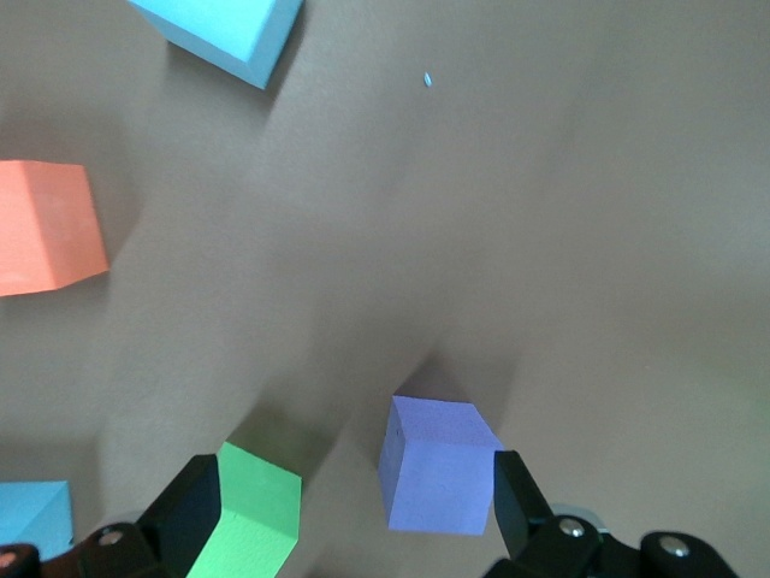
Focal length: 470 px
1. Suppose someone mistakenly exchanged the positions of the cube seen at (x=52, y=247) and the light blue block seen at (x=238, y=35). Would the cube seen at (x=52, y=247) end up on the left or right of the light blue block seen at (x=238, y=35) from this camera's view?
right
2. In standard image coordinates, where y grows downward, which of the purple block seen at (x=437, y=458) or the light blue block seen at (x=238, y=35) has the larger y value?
the purple block
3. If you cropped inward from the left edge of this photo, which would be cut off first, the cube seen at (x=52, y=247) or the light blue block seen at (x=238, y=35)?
the cube
